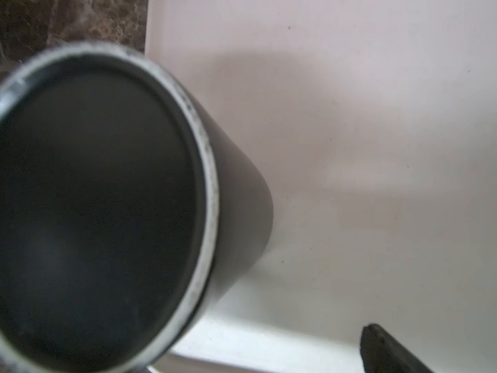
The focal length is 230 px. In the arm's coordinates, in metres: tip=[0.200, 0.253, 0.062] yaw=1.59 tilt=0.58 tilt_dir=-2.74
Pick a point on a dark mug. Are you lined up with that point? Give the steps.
Dark mug: at (112, 205)
Going straight down, the gripper lands at: (270, 299)
Error right in the image ≈ -0.023 m
Error up in the image ≈ 0.047 m
Image right, in the arm's axes = (cos(yaw), sin(yaw)) = (cos(1.59), sin(1.59)) = (-0.019, 1.000)
Image up, in the arm's axes = (-sin(yaw), cos(yaw)) = (-1.000, -0.019)
Move = error right * image right + error up * image up = -0.023 * (-0.019, 1.000) + 0.047 * (-1.000, -0.019) = (-0.047, -0.024) m
Goal = tip + move = (0.200, 0.253) + (-0.047, -0.024) = (0.153, 0.229) m
Distance to move = sqrt((-0.047)^2 + (-0.024)^2) = 0.053 m
Lined up (within 0.02 m)? 0.053 >= 0.02, so no
